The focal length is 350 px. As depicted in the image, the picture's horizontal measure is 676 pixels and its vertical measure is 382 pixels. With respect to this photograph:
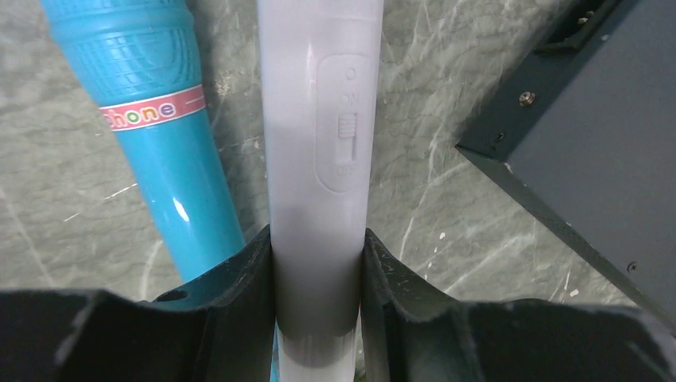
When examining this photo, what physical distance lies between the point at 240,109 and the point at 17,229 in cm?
11.9

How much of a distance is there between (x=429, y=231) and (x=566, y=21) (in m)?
0.124

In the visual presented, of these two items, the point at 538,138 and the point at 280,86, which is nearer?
the point at 280,86

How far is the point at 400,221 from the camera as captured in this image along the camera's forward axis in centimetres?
20.1

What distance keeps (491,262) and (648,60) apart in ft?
0.444

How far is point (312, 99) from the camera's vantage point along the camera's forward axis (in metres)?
0.089

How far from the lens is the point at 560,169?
0.143 metres

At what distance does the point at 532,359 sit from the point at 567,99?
0.446 ft

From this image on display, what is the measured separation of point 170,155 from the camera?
5.08 inches

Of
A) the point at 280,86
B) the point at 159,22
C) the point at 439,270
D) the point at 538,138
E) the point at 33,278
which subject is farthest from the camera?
the point at 439,270

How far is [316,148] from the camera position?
0.094 metres

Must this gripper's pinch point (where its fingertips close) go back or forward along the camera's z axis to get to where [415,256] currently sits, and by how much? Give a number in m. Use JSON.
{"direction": "forward", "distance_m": 0.062}

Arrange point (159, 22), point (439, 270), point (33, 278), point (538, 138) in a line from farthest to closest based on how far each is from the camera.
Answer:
point (439, 270)
point (33, 278)
point (538, 138)
point (159, 22)

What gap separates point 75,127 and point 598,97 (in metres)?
0.220

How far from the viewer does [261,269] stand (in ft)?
0.320

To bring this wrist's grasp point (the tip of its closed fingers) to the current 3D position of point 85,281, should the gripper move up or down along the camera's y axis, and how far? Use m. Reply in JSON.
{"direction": "down", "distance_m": 0.028}

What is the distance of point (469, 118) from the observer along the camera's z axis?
0.188m

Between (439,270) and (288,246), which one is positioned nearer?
(288,246)

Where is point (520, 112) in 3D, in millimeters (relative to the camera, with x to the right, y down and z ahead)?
(79, -35, 147)

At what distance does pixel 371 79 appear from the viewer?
0.094 m

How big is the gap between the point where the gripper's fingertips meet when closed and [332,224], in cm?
4.6

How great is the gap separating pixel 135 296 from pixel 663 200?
0.267m

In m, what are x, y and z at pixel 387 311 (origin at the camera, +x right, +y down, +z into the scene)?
(0.010, 0.024, 0.069)

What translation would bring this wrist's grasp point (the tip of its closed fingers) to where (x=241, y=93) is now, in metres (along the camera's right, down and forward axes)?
(-0.038, -0.064, 0.010)

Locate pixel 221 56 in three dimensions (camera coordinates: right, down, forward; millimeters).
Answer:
(-52, -61, 153)

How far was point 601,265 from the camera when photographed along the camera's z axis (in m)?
0.191

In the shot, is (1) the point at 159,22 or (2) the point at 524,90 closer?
(1) the point at 159,22
